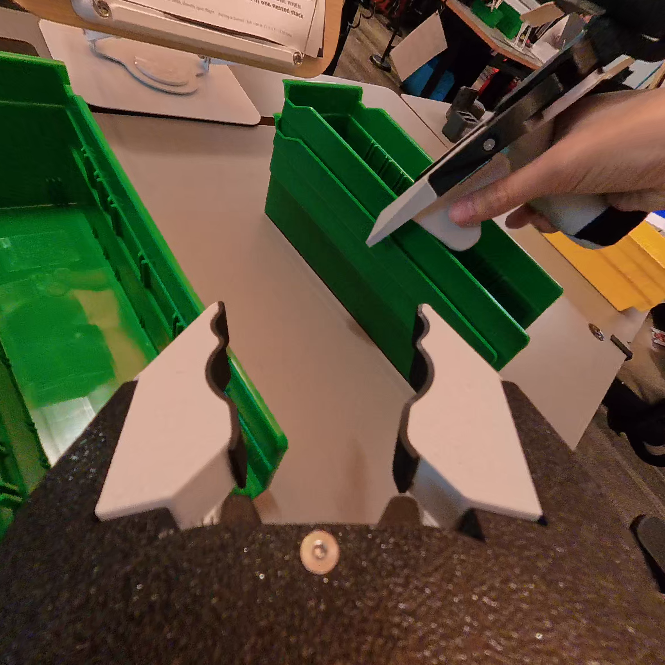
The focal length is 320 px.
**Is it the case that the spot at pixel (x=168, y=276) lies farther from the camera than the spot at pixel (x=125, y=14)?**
no

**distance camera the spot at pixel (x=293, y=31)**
approx. 344 mm

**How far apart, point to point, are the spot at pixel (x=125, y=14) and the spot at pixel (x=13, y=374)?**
approx. 291 mm

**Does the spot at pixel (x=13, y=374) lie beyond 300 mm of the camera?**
no

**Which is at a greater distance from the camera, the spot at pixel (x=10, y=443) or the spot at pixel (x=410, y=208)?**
the spot at pixel (x=410, y=208)

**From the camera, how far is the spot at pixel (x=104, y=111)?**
approx. 339 mm

